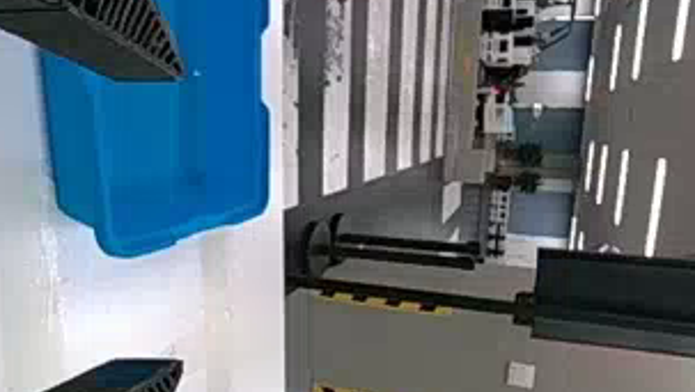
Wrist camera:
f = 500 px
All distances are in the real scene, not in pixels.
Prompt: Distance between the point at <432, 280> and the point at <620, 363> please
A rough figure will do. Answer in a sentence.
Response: The Euclidean distance from the point at <432, 280> to the point at <620, 363> measures 1.0 meters.

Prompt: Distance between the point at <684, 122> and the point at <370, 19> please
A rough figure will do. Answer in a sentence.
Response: The Euclidean distance from the point at <684, 122> to the point at <370, 19> measures 3.9 meters.

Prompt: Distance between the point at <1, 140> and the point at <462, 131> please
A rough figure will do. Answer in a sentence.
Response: The Euclidean distance from the point at <1, 140> to the point at <462, 131> measures 7.1 meters.

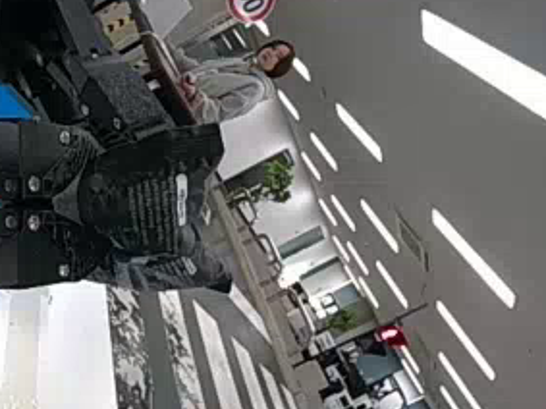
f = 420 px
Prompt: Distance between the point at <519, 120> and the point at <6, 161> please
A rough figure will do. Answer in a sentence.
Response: The Euclidean distance from the point at <519, 120> to the point at <6, 161> measures 3.3 meters.

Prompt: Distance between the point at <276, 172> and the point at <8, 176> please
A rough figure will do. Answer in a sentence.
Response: The Euclidean distance from the point at <276, 172> to the point at <8, 176> measures 7.8 meters.

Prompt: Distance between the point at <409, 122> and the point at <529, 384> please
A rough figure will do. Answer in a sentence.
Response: The Euclidean distance from the point at <409, 122> to the point at <529, 384> measures 3.3 meters.

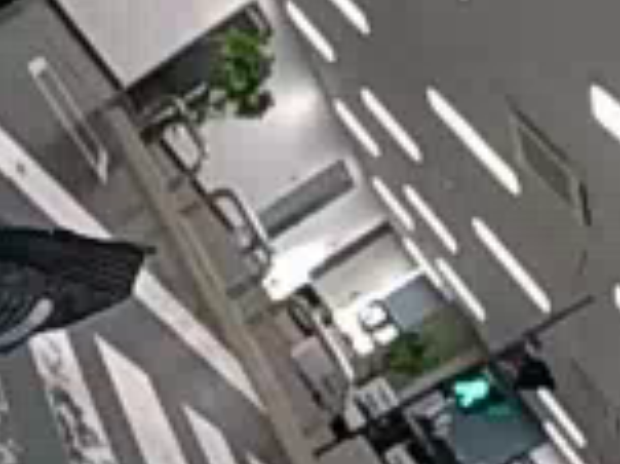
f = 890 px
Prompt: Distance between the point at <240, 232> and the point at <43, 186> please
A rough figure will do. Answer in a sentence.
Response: The Euclidean distance from the point at <240, 232> to the point at <43, 186> measures 3.5 meters.

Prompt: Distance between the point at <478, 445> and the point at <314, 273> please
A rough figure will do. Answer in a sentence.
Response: The Euclidean distance from the point at <478, 445> to the point at <314, 273> measures 2.8 meters.

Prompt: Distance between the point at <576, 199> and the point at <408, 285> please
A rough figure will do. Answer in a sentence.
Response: The Euclidean distance from the point at <576, 199> to the point at <408, 285> measures 2.5 meters.

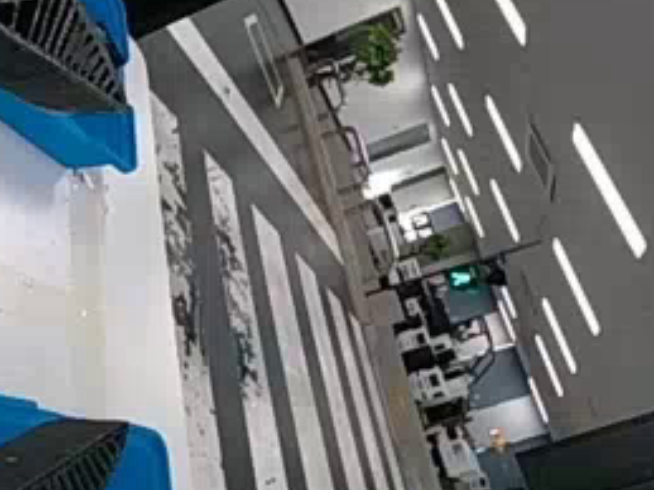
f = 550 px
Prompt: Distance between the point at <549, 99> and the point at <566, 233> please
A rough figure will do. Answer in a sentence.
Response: The Euclidean distance from the point at <549, 99> to the point at <566, 233> measures 1.7 meters.

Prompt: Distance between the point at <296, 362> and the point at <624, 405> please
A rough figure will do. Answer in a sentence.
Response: The Euclidean distance from the point at <296, 362> to the point at <624, 405> measures 4.4 meters.

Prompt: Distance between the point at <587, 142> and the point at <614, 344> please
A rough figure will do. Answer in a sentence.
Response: The Euclidean distance from the point at <587, 142> to the point at <614, 344> measures 2.5 meters.

